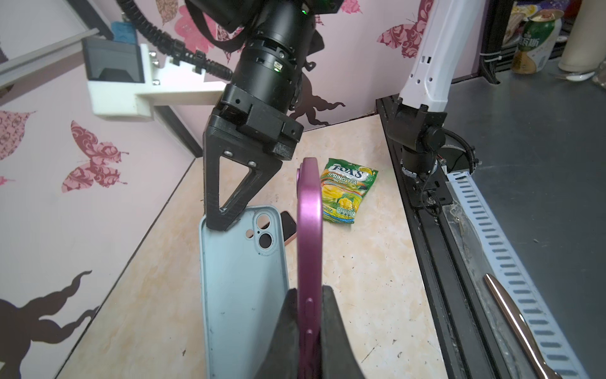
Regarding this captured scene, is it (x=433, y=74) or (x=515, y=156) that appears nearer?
(x=433, y=74)

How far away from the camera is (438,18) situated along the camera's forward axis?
30.1 centimetres

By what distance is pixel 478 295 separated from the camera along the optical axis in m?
0.292

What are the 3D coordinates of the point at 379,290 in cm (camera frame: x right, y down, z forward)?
(11.7, 16.3, 33.8)

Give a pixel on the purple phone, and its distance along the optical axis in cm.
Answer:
[309,230], 6.1 cm

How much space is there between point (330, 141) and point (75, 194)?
0.682 metres

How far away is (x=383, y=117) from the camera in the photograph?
2.051 ft

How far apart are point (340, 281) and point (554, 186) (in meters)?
0.386

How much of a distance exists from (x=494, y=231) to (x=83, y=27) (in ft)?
3.528

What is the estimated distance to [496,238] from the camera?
32.8 centimetres

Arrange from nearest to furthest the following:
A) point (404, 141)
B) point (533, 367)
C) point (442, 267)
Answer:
point (533, 367)
point (442, 267)
point (404, 141)

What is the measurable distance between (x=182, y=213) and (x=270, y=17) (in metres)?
0.618

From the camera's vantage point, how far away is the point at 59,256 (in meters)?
0.490

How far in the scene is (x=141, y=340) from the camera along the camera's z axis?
1.359 feet

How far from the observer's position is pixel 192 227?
1.911 feet

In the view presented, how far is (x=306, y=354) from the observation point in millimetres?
69

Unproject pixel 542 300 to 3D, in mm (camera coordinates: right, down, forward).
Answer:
(300, 143, 269)

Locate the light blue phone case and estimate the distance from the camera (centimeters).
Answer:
[243,289], 18.5 centimeters

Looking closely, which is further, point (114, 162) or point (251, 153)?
point (114, 162)
